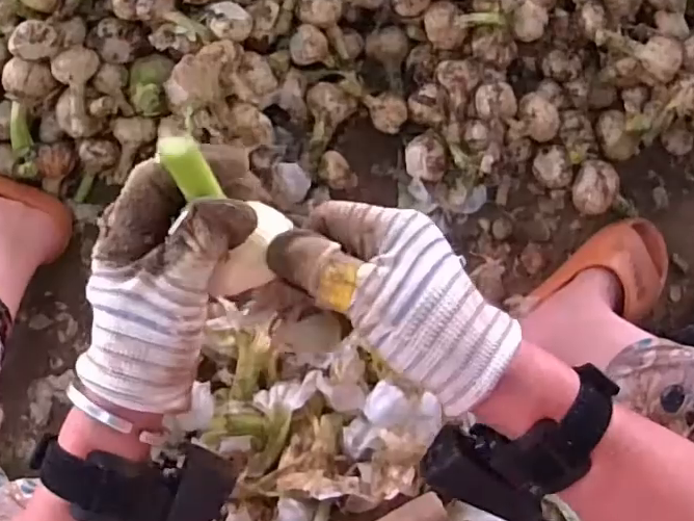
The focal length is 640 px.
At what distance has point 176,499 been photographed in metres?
0.30

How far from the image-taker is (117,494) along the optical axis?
0.27 m

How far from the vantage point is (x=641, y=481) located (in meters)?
0.27

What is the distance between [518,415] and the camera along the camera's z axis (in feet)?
0.91

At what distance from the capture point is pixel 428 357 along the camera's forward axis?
27.0 cm

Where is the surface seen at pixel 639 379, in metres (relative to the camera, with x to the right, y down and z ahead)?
(0.271, 0.096, 0.531)

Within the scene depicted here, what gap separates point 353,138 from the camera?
2.457 feet

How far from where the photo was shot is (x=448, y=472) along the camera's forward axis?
0.32 meters

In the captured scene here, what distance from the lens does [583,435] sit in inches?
10.67

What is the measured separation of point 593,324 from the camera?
588mm
